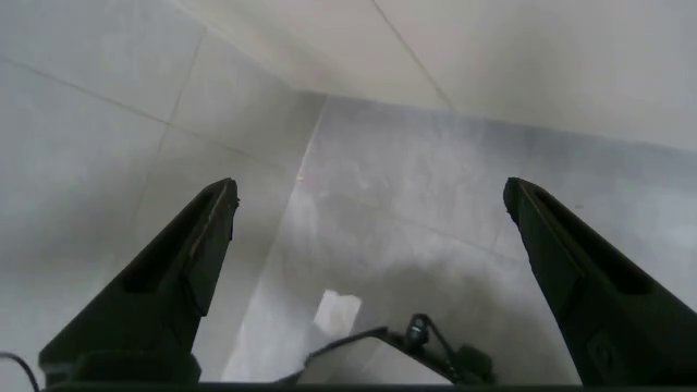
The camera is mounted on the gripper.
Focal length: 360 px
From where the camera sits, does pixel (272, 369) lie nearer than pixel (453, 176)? nope
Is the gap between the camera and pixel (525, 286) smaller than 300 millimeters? nope
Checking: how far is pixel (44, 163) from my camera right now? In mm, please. The camera is 588 millimeters from pixel (44, 163).
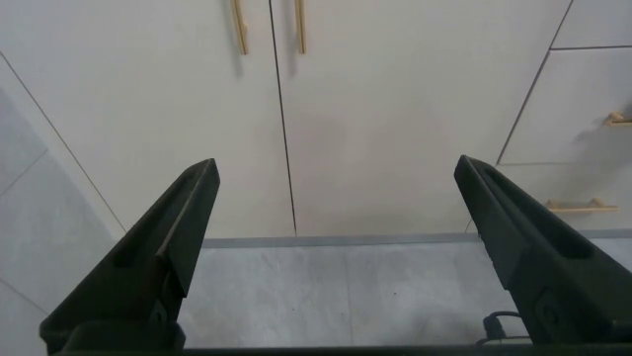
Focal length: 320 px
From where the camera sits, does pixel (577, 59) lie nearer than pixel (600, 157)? yep
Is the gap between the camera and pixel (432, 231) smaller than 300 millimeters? nope
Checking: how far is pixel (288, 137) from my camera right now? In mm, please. The camera is 554 millimeters from pixel (288, 137).
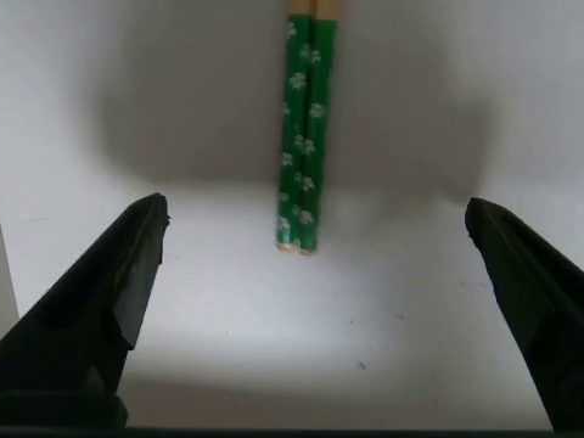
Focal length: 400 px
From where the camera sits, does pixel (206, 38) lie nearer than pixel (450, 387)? yep
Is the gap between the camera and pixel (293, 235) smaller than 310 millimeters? yep
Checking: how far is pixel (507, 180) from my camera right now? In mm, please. The camera is 144 millimeters from pixel (507, 180).
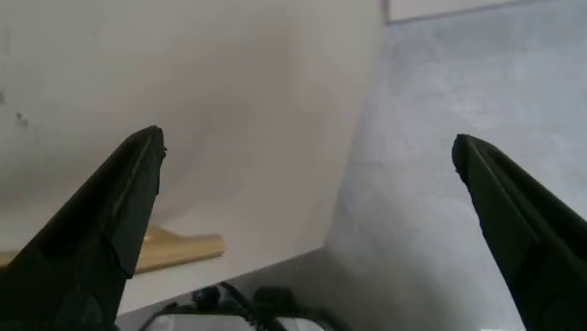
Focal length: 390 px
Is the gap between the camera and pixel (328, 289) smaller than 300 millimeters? nope
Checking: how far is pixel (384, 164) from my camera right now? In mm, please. The camera is 711 millimeters from pixel (384, 164).
